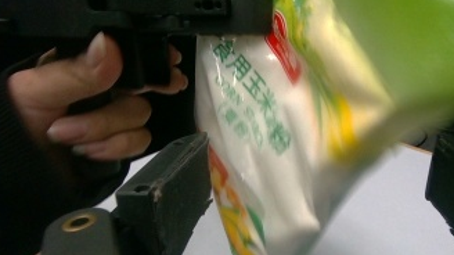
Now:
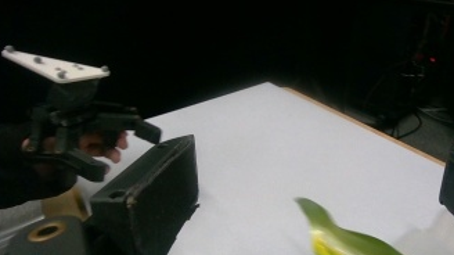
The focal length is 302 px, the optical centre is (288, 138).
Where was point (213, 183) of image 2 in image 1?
hidden
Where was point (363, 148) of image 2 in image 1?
[406, 168]
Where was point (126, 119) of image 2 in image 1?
moved
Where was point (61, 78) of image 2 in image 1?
moved
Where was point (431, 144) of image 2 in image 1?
hidden
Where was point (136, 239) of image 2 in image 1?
on the gripper
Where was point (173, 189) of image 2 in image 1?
on the gripper
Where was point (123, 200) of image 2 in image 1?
on the gripper
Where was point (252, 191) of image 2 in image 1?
hidden
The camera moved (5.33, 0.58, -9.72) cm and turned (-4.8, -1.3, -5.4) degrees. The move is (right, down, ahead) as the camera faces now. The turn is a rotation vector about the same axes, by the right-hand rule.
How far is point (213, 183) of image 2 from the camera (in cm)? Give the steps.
Same point in image 1: hidden, so can't triangulate
Depth ≈ 48.9 cm
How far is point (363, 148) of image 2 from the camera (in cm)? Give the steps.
Same point in image 1: (406, 168)
Lens distortion: small
With the camera's turn undone = (406, 168) rotated by (4.8, 1.3, 5.4) degrees = (411, 154)
Disparity in x = 411 − 363 = 48 px
Pixels from centre = 411 − 288 = 123 px
Depth = (focal length × move right − pixels from centre × move ahead) / disparity = (302 × 5.33 − 123 × (-9.72)) / 48 = (1609.66 − (-1195.56)) / 48 = 2805.22 / 48 = 58.4 cm
